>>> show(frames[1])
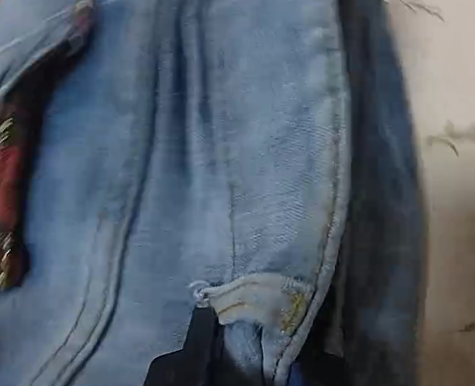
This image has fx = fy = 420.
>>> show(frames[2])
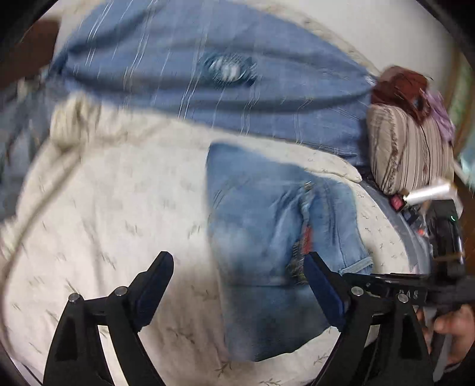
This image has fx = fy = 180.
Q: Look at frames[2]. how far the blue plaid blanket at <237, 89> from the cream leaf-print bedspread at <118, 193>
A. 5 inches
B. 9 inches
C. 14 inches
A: C
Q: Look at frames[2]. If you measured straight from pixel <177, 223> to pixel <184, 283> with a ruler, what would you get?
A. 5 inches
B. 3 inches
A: B
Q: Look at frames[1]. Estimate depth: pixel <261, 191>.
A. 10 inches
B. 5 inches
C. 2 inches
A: B
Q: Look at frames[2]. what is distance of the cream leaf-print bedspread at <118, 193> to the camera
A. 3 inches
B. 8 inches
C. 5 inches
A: B
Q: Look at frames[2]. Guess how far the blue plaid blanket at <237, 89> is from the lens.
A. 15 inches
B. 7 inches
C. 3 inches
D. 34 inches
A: A
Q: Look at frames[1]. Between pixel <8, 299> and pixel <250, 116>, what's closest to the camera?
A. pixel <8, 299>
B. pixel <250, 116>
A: B
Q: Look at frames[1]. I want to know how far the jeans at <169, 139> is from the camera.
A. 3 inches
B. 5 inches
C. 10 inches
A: B
